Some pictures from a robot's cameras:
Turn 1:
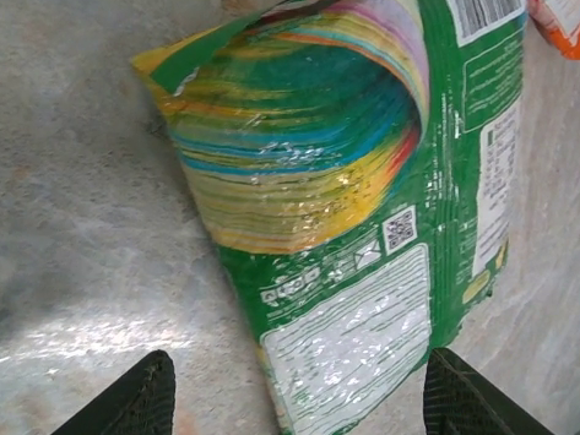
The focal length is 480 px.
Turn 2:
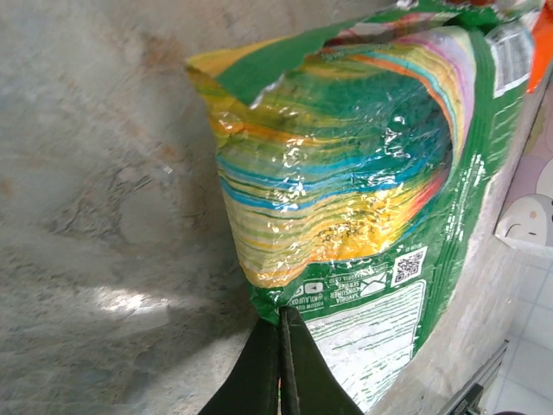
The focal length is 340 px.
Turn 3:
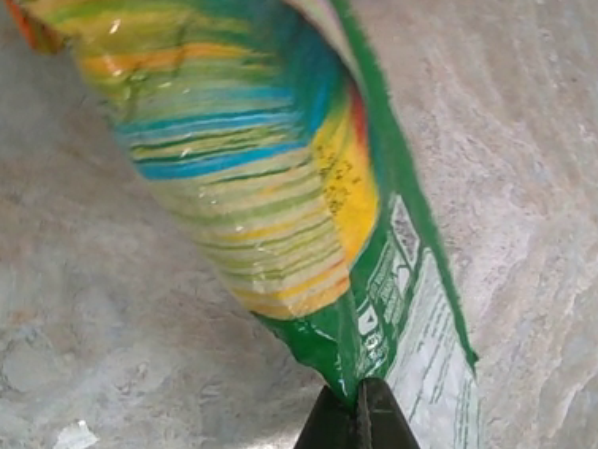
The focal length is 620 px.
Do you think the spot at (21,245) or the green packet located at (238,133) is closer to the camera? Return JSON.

{"value": "green packet located at (238,133)"}

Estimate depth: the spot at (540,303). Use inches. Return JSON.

{"value_in": 9.9}

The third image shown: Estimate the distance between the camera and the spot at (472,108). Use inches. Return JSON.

{"value_in": 9.2}

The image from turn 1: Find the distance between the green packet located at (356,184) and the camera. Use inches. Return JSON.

{"value_in": 4.7}

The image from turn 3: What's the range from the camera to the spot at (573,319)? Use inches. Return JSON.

{"value_in": 10.2}

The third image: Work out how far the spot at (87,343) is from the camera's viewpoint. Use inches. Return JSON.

{"value_in": 7.0}

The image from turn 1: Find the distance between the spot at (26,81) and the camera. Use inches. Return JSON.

{"value_in": 3.5}

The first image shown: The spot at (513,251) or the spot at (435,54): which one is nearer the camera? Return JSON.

{"value": "spot at (435,54)"}

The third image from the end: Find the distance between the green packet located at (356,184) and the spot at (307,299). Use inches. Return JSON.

{"value_in": 1.3}

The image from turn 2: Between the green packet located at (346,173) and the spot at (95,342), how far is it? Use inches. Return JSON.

{"value_in": 2.5}

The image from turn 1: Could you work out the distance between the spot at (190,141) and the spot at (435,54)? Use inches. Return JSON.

{"value_in": 2.5}

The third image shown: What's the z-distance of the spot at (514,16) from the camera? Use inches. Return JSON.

{"value_in": 9.6}

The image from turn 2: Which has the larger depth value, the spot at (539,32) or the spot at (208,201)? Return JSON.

{"value": "spot at (539,32)"}

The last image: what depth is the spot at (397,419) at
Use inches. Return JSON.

{"value_in": 3.1}

